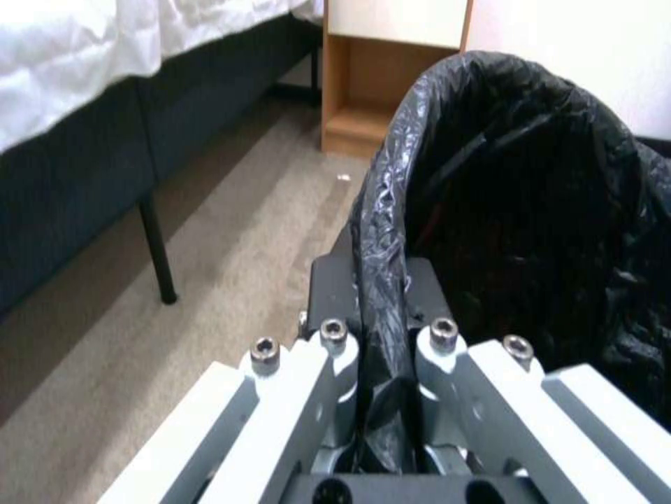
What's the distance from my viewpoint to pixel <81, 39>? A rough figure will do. 0.33m
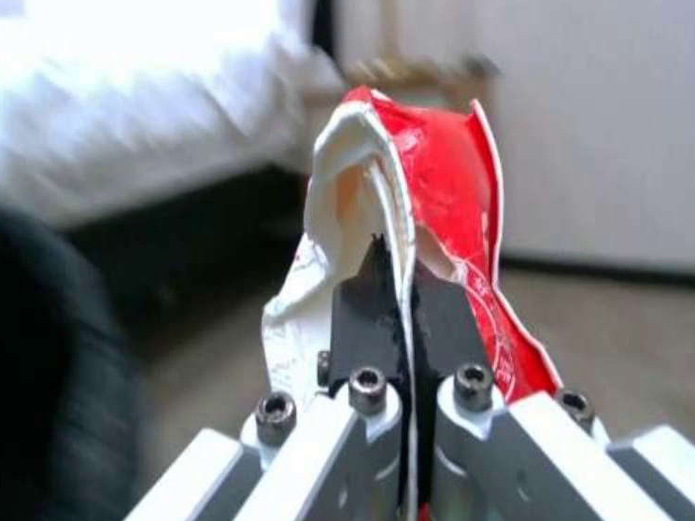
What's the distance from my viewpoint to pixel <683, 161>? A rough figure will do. 1.09m
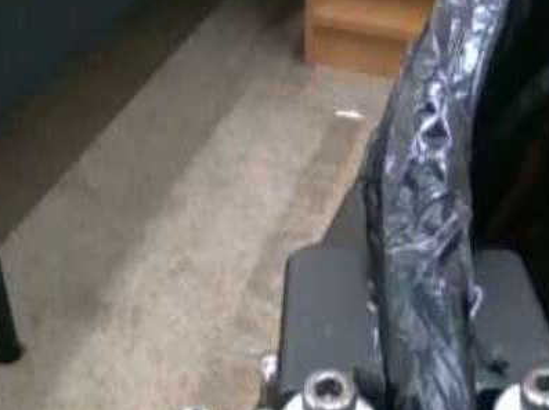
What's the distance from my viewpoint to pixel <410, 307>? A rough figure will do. 0.10m
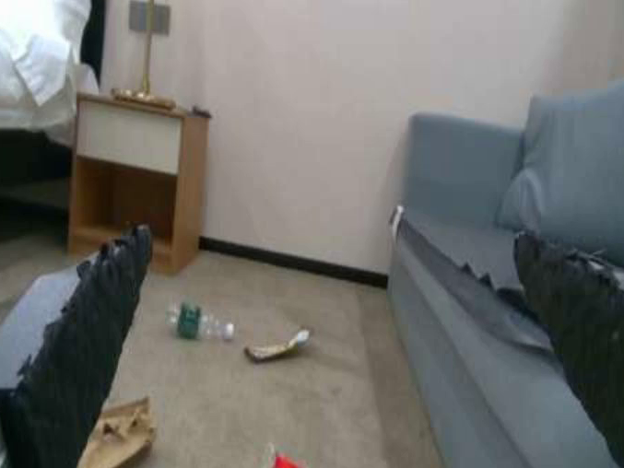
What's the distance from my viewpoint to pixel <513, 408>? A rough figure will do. 0.58m
